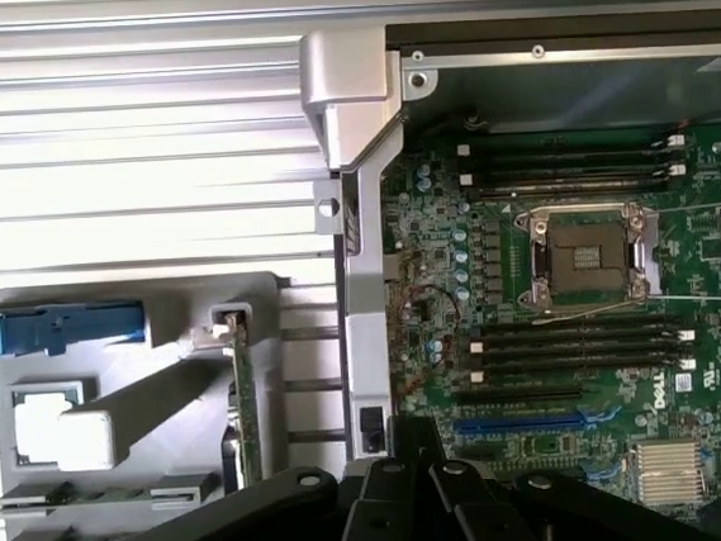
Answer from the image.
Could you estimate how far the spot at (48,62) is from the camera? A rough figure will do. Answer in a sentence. It's 0.38 m away.
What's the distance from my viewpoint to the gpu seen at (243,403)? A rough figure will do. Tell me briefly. Approximately 0.30 m.
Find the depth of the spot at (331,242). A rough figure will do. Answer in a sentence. I'd say 0.38 m.
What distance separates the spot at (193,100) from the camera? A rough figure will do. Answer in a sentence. That's 0.38 m.
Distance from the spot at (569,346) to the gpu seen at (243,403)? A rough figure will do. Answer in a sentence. That's roughly 0.23 m.
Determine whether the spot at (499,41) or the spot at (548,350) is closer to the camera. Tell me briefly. The spot at (499,41), it seems.
